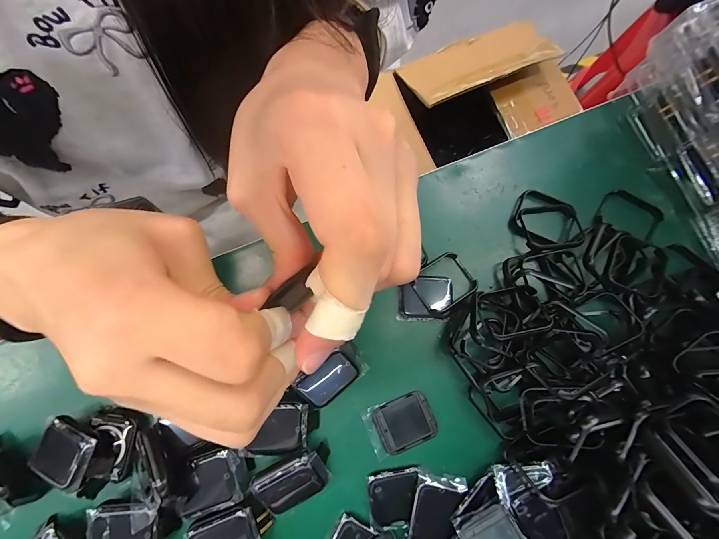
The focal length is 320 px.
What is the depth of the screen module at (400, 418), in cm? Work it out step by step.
Opposite edges: (377, 433), (430, 410)
Physical span ~ 4.1 cm
Span in the image = sqrt((430 - 377)**2 + (433 - 410)**2) = 58 px
Depth = focal length * physical span / span in the image = 320 * 4.1 / 58 = 22.6 cm
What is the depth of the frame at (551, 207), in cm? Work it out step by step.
Opposite edges: (508, 226), (581, 226)
Physical span ~ 5.6 cm
Span in the image = 581 - 508 = 73 px
Depth = focal length * physical span / span in the image = 320 * 5.6 / 73 = 24.5 cm
